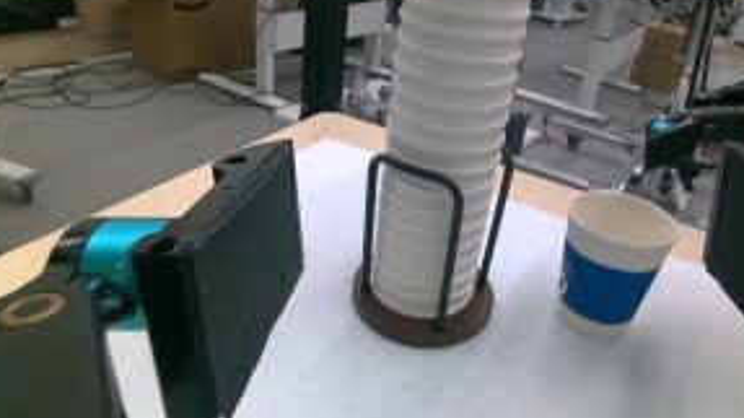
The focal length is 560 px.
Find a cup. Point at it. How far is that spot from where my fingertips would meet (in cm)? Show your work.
Where the fingertips would meet: pixel (501, 205), depth: about 11.4 cm
Cup: pixel (605, 255), depth: about 38.4 cm
Ahead = object depth - fingertip depth = 38.4 - 11.4 = 27.0 cm
Right of the fingertips: about 9.4 cm
Down from the fingertips: about 5.2 cm
Distance = sqrt(ahead^2 + right^2 + down^2) = sqrt(27.0^2 + 9.4^2 + 5.2^2) = 29.1 cm
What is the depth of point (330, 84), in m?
1.480
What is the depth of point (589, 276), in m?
0.398
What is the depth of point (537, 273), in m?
0.490
